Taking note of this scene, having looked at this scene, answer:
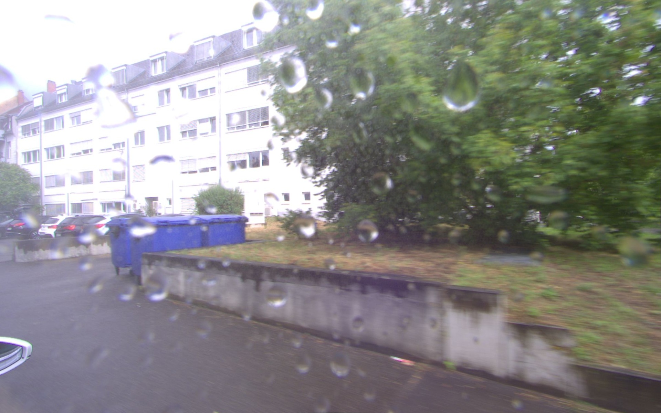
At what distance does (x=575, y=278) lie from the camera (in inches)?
157

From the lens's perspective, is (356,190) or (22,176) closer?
(356,190)

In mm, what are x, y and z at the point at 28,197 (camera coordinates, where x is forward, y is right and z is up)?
(38764, -34715, 1755)

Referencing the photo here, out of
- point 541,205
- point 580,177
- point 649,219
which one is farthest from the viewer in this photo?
point 541,205

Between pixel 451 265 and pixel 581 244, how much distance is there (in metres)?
3.51

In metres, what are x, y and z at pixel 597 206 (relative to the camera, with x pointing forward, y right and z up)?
(5.92, 4.67, 0.10)

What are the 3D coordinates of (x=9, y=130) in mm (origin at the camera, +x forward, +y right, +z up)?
(42065, -39986, 9866)

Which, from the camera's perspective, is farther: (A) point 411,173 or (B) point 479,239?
(B) point 479,239

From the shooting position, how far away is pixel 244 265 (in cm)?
470

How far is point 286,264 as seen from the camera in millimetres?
4471

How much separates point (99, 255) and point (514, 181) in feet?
41.6

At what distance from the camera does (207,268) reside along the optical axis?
515 centimetres

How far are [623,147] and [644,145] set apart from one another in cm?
74

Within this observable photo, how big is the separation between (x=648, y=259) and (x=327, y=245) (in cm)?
514

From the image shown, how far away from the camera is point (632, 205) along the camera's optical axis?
4889 mm

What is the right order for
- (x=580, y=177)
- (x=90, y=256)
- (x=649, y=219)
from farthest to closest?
(x=90, y=256)
(x=649, y=219)
(x=580, y=177)

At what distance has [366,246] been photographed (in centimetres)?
653

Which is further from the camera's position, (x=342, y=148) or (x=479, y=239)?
(x=479, y=239)

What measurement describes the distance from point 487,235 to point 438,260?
278 cm

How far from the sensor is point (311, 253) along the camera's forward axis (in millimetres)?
5769

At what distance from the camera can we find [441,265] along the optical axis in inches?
178

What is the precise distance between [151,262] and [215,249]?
45.4 inches

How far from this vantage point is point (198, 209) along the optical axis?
967 inches
